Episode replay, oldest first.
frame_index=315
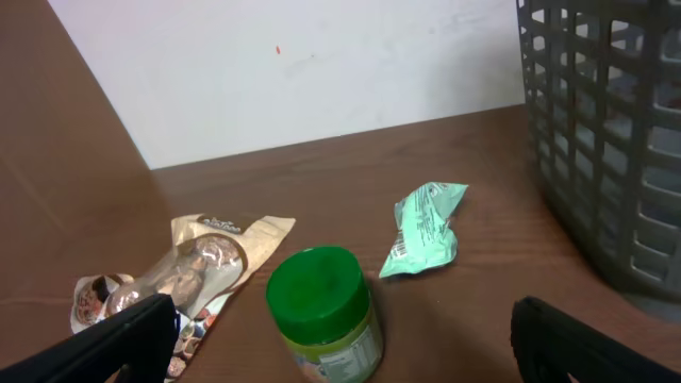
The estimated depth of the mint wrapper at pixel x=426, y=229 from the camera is 29.8cm.
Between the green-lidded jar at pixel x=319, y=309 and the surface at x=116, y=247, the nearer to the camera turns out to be the green-lidded jar at pixel x=319, y=309.
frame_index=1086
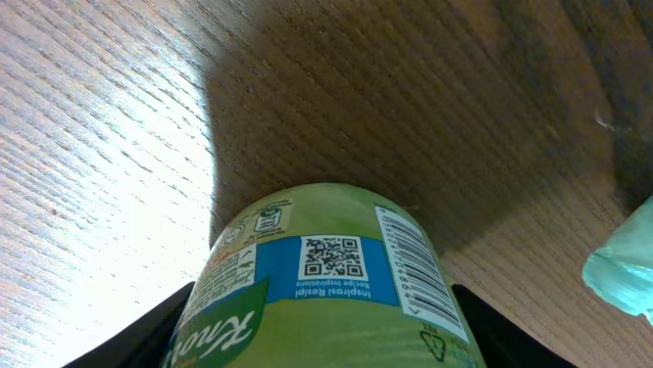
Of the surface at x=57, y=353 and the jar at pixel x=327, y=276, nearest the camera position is the jar at pixel x=327, y=276.
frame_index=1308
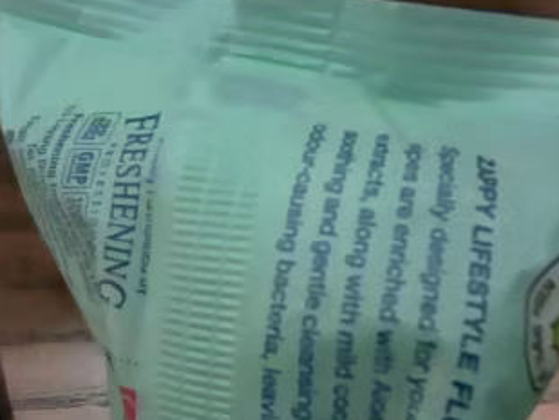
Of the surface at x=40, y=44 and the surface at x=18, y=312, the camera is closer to the surface at x=40, y=44.
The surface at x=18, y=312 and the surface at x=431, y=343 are 7.1cm apart.
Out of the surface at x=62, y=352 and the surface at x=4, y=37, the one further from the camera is the surface at x=62, y=352.
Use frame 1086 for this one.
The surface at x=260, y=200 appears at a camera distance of 9.4cm.
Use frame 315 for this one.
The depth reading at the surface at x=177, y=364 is 29.5cm.
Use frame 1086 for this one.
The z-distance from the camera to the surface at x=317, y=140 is 8.9cm.
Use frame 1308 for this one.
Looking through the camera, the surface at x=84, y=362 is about 10.2cm away.
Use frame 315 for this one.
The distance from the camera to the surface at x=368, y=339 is 23.2cm.
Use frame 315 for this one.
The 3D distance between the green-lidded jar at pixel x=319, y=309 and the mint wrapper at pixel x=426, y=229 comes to 13.0cm.
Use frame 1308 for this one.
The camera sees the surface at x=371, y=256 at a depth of 5.7cm.
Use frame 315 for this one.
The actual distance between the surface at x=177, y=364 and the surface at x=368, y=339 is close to 17.9cm.
